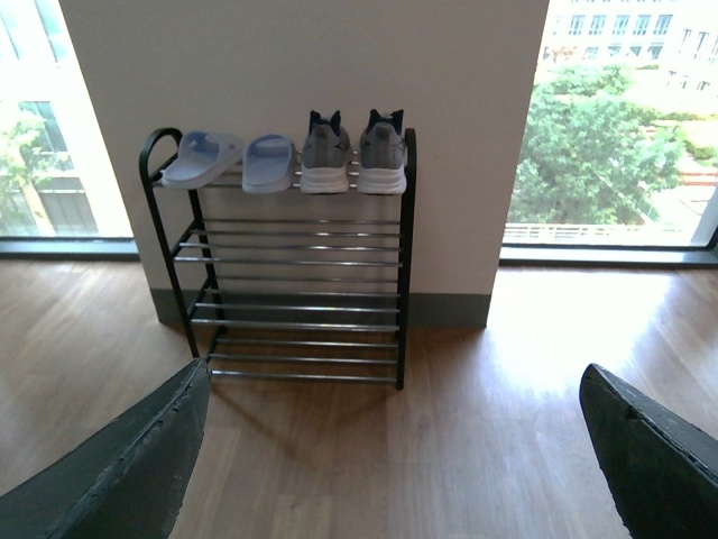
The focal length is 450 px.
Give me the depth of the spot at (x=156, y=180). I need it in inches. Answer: Around 32.1 in
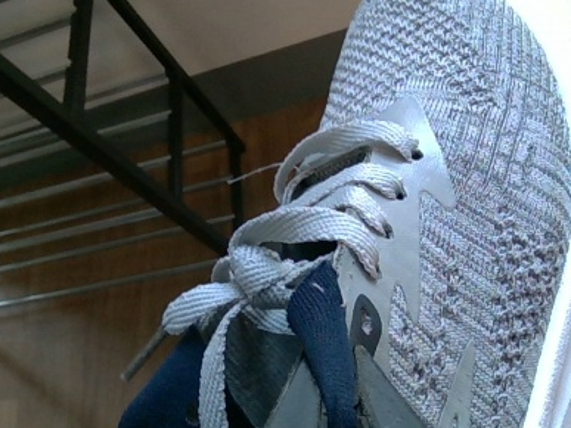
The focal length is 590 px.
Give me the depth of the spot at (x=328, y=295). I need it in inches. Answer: Around 3.8 in
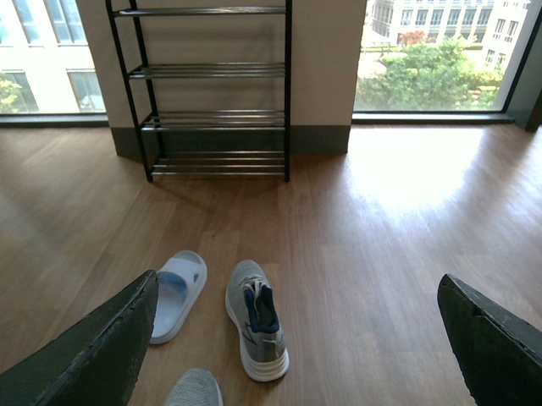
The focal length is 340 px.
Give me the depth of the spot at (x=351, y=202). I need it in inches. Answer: Around 42.0 in
